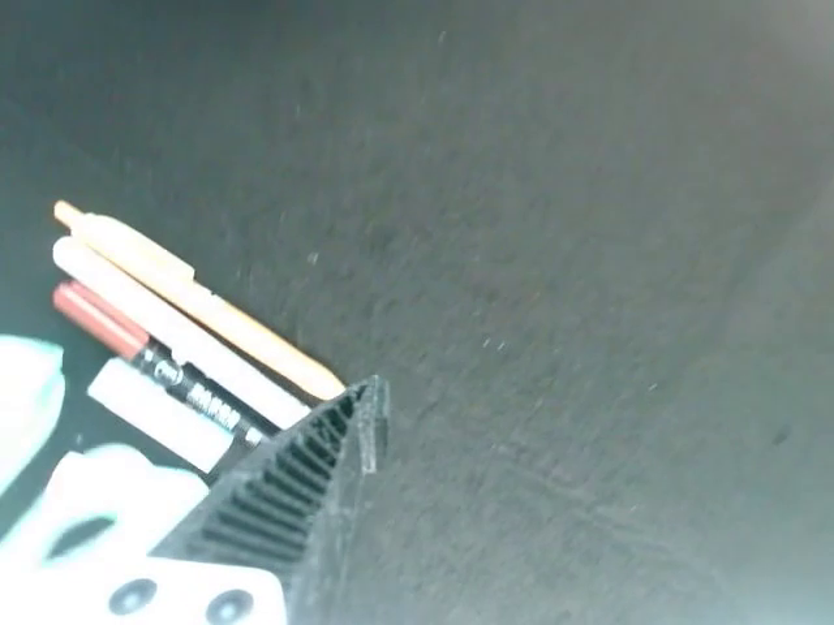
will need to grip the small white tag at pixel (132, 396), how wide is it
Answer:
0.7 inches
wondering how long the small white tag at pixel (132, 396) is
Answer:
2.5 inches
